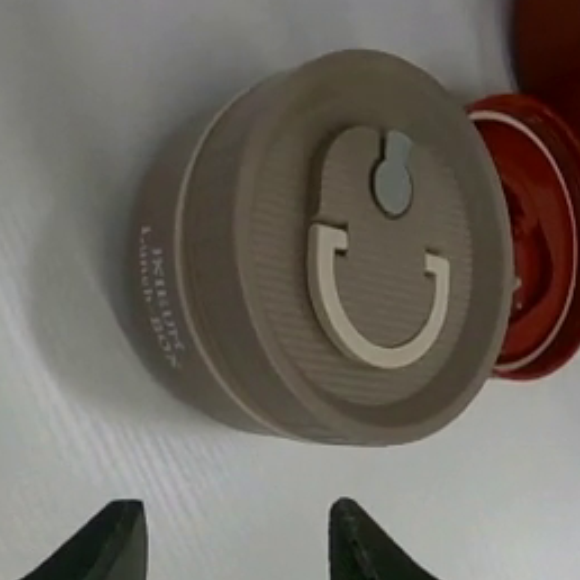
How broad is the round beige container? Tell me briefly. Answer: roughly 4.8 inches
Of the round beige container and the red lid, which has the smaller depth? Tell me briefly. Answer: It looks like the round beige container is nearer.
